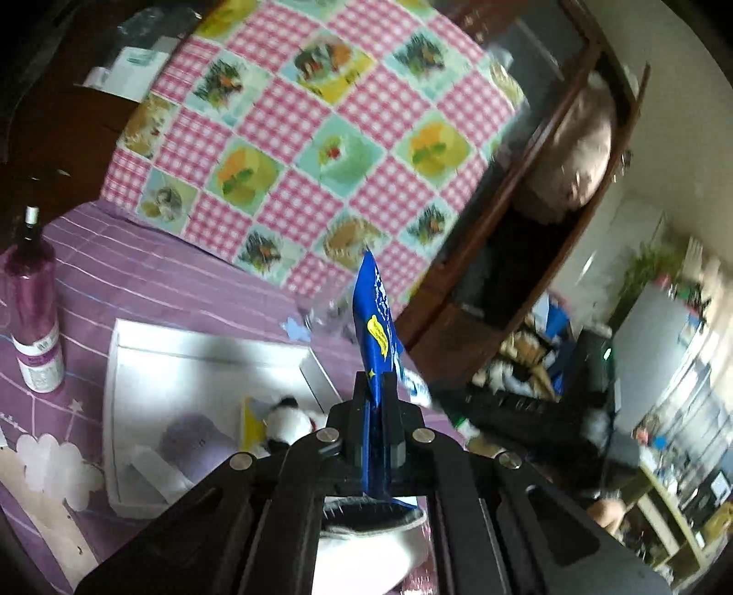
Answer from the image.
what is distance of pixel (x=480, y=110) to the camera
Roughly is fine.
roughly 40cm
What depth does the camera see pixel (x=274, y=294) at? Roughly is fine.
roughly 55cm
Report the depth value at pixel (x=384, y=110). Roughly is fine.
roughly 40cm
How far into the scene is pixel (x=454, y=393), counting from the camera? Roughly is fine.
roughly 21cm
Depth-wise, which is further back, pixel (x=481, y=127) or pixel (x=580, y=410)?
pixel (x=481, y=127)
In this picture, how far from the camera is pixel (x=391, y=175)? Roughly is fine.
roughly 47cm
